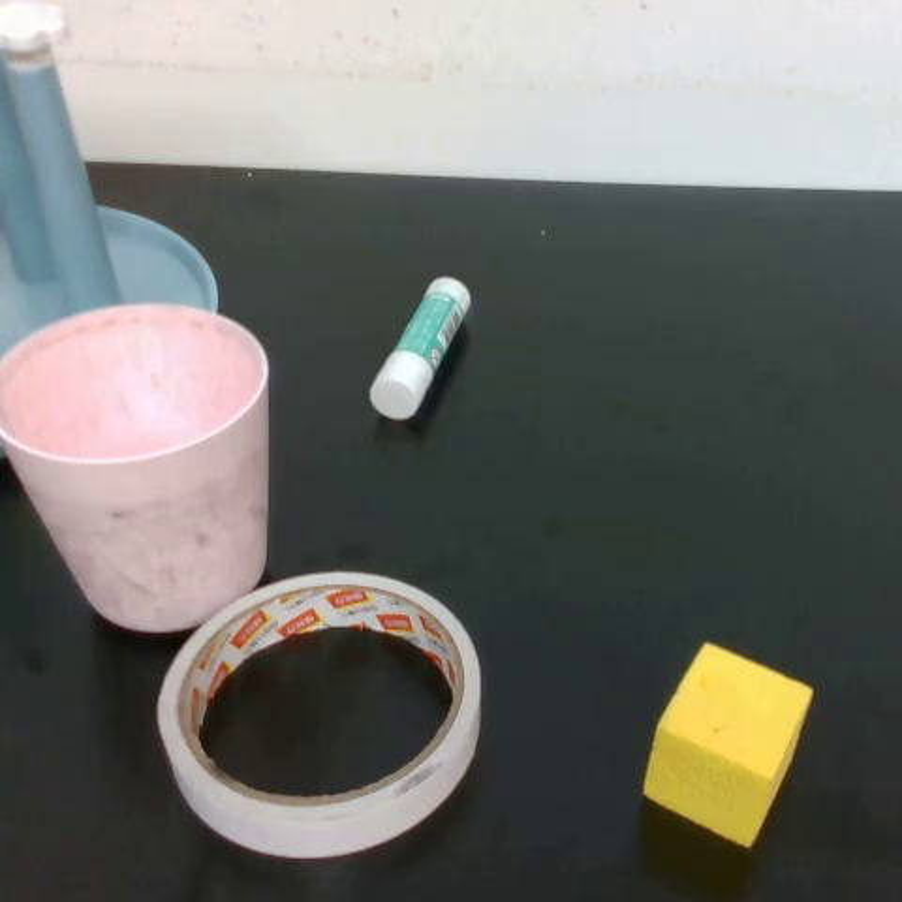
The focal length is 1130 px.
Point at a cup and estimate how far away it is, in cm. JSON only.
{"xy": [141, 461], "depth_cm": 31.1}
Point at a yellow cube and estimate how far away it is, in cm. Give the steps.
Location: (728, 743)
Opposite edges: (690, 821), (760, 663)
Apparent size = sqrt((760 - 690)**2 + (821 - 663)**2) = 173 px
Physical size ~ 4.9 cm
Distance = focal length * physical size / apparent size = 1130 * 4.9 / 173 = 32.0 cm
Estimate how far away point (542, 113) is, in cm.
59.6
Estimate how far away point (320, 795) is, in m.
0.327
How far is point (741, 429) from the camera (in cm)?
45.6
